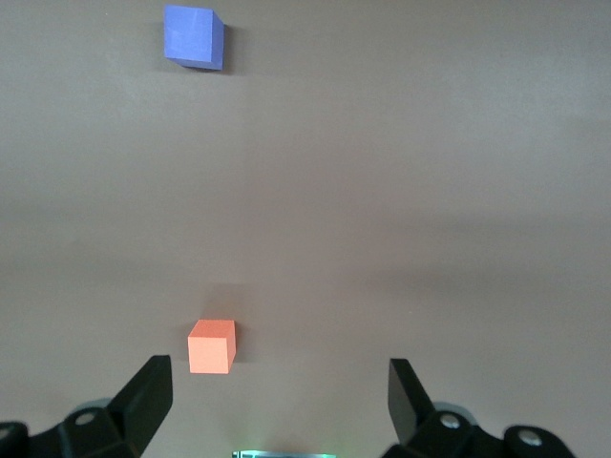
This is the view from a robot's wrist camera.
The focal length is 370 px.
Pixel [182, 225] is 0.000 m above the table.
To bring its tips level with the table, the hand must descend 0.417 m.
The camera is 0.561 m above the table.
